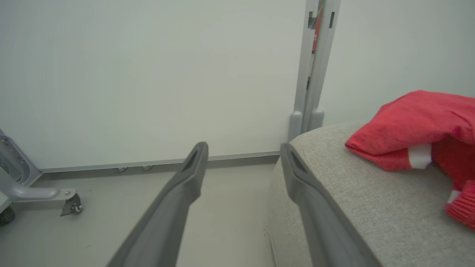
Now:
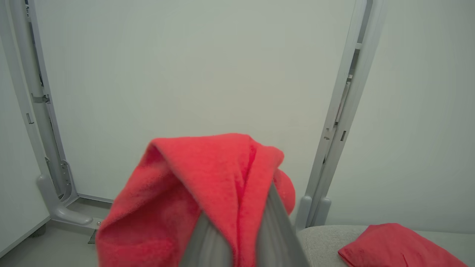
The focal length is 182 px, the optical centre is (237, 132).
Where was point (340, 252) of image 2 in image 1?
[348, 143]
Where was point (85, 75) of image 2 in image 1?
out of view
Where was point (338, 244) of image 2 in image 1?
[343, 138]
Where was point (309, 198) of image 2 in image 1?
[299, 113]
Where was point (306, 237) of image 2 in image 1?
[300, 142]
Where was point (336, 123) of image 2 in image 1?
[321, 5]
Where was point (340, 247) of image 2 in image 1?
[346, 139]
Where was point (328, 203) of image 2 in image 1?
[321, 115]
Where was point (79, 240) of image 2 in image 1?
[54, 215]
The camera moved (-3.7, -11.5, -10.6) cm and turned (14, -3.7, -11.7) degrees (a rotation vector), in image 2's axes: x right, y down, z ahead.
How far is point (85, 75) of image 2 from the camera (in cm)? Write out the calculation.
Match in image 1: out of view, so can't triangulate
Depth by eye ~ 57.1 cm
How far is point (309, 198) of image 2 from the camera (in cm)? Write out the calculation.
Match in image 1: (299, 113)
Lens distortion: small
Corrected for the turn = (299, 113) rotated by (-14, 3.7, 11.7) degrees = (311, 172)
Disparity in y = 172 - 198 = -26 px
Pixels from centre = 172 - 132 = 40 px
Depth = (focal length * move down - pixels from centre * move ahead) / disparity = (182 * (-11.5) - 40 * (-10.6)) / (-26) = (-2093 - (-424)) / (-26) = -1669 / (-26) = 64.2 cm
